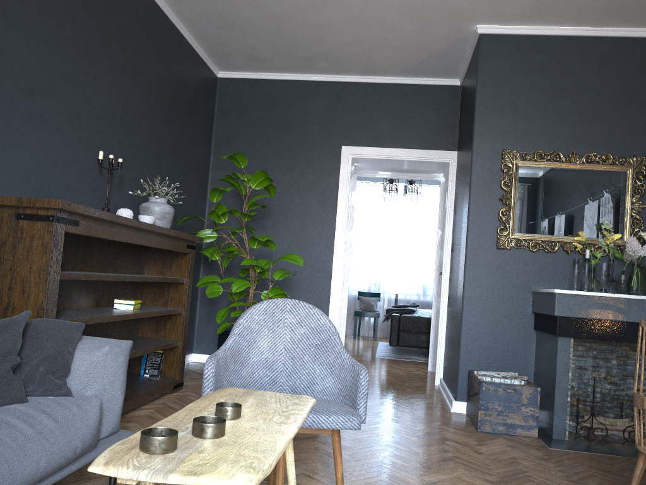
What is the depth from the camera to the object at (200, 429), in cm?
122.7
